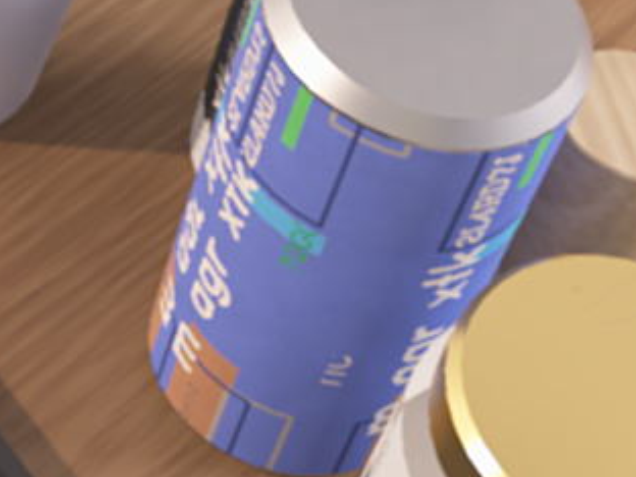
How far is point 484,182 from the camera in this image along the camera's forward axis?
43.2cm

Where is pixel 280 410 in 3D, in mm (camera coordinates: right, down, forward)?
(-8, 37, 487)

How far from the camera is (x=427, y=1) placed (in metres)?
0.44

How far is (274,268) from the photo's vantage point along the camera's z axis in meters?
0.46

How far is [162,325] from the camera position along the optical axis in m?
0.51

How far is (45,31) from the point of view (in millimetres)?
529

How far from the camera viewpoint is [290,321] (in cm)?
46.5

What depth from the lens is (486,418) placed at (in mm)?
393

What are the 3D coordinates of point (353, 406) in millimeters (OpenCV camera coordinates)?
(8, 36, 486)

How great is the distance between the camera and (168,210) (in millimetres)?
550
